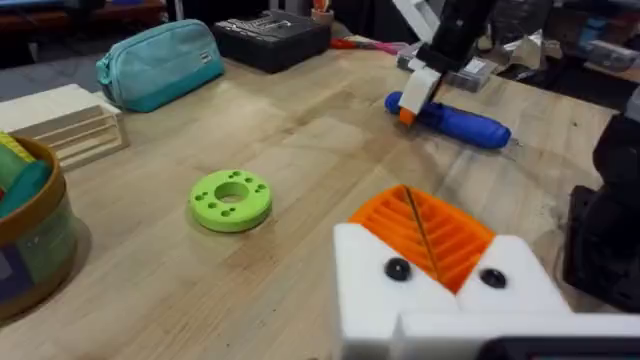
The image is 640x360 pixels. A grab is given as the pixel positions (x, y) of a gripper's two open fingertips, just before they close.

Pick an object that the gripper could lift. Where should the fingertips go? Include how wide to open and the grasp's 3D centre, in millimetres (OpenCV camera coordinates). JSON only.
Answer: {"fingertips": [[185, 233], [233, 201]], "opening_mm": 67, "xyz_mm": [-115, 36, 394]}

